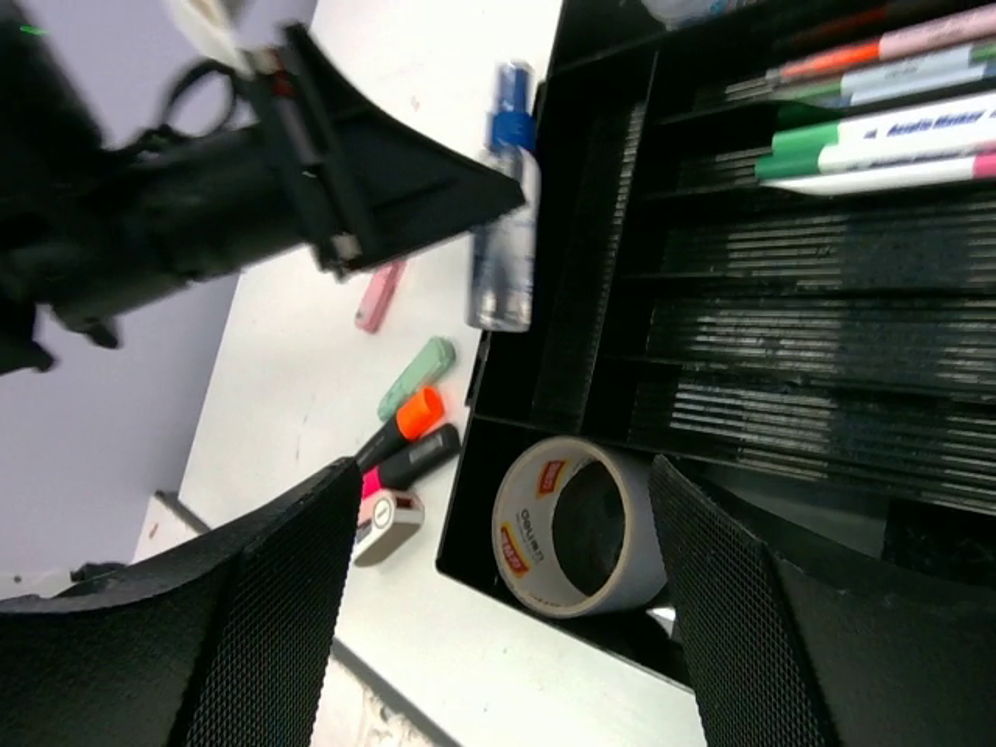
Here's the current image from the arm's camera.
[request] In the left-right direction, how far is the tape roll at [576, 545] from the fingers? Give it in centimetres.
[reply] 3.8 cm right to line up with the tape roll at [576, 545].
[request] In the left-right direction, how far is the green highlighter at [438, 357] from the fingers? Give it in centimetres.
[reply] 5.1 cm left to line up with the green highlighter at [438, 357].
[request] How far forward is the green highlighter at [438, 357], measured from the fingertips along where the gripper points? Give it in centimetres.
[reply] Around 21.6 cm forward.
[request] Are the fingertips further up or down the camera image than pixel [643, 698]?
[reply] In the camera image, the fingertips appear further up.
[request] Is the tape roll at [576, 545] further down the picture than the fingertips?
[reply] Yes.
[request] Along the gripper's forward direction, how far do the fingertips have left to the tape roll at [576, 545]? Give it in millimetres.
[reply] Estimated 65 mm.
